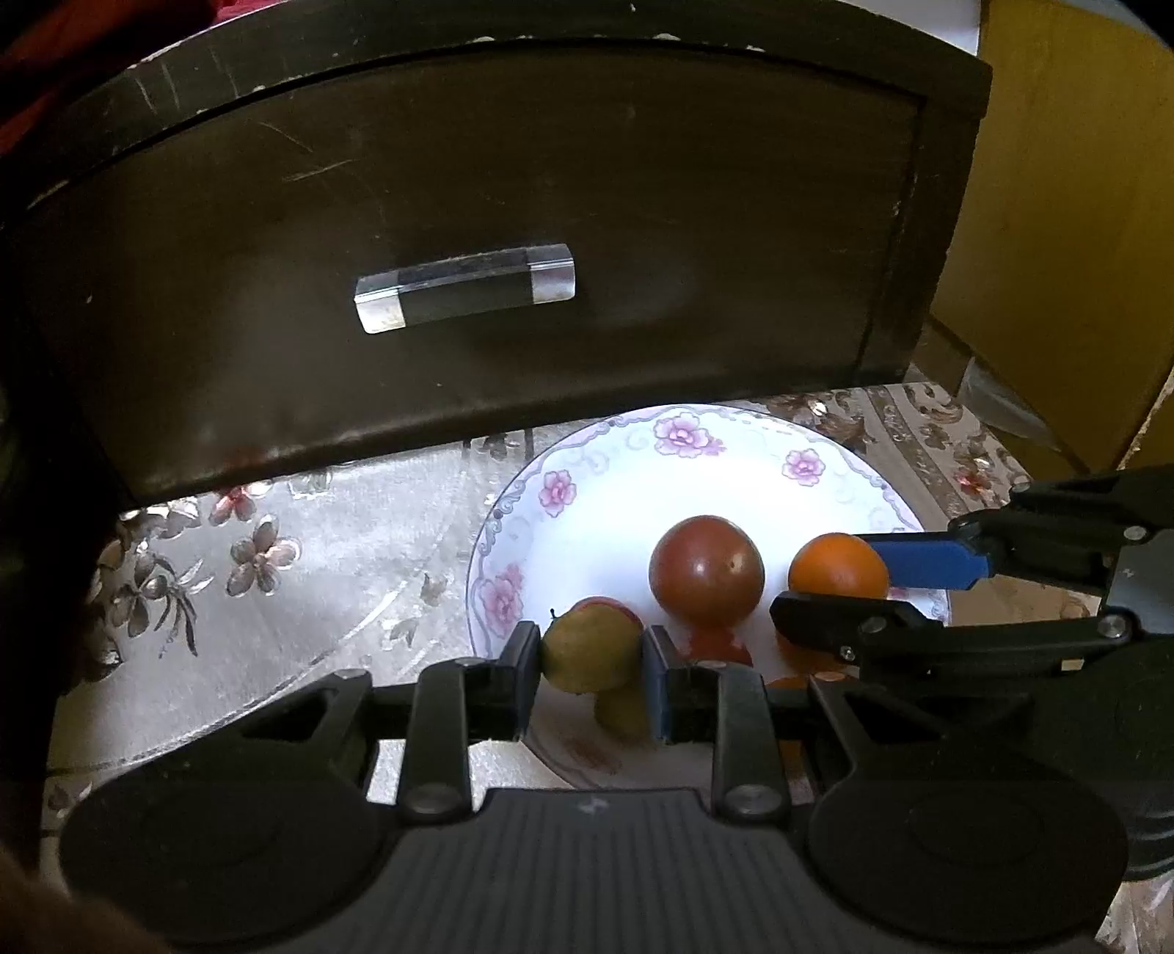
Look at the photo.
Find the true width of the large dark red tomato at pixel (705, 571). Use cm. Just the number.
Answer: 4.2
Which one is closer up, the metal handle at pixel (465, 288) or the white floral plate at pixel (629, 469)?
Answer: metal handle
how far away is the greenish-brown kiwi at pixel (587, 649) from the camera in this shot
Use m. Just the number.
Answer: 0.141
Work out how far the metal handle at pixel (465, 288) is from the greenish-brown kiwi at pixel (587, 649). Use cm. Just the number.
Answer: 14.9
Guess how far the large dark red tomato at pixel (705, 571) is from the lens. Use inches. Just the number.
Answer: 7.2
